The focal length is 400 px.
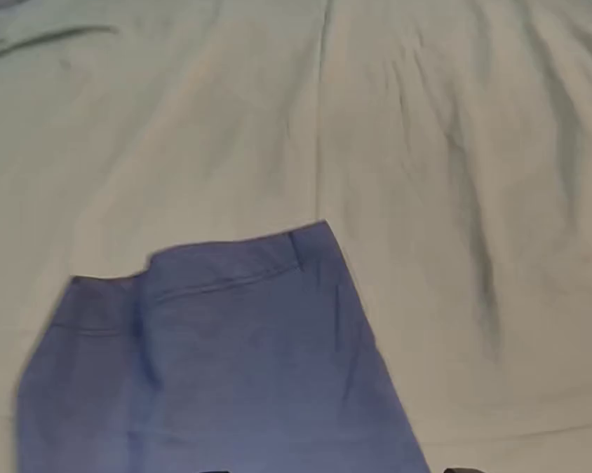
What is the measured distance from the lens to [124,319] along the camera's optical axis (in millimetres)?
193

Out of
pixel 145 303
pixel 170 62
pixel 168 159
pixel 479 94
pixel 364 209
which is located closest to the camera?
pixel 145 303

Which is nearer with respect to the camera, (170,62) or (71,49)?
(170,62)

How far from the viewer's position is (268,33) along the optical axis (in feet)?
1.185

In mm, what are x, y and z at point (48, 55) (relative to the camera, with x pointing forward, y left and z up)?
(417, 310, 238)

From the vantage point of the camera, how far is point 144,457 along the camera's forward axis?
0.497 feet

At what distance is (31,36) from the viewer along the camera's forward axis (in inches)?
18.97

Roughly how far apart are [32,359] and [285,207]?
0.166m

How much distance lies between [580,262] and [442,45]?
241 mm

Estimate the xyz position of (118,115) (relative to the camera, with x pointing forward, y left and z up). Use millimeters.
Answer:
(303, 145, 103)

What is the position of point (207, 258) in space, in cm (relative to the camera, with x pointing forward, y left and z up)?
(21.0, 4.7, -1.1)

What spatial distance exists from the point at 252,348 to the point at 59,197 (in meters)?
0.184

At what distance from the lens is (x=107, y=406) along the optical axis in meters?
0.167

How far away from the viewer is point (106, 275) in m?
0.210

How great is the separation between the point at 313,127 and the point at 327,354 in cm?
15.8

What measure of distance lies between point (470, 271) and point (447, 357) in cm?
5.0

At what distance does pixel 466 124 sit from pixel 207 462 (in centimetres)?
26.4

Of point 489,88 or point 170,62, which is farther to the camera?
point 170,62

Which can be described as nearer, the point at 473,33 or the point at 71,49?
the point at 473,33

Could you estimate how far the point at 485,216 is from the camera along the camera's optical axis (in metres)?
0.214

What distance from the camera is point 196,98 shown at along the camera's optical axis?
302 mm

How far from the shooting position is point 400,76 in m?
0.301

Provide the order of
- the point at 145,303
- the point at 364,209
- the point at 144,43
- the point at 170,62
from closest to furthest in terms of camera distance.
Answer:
1. the point at 145,303
2. the point at 364,209
3. the point at 170,62
4. the point at 144,43
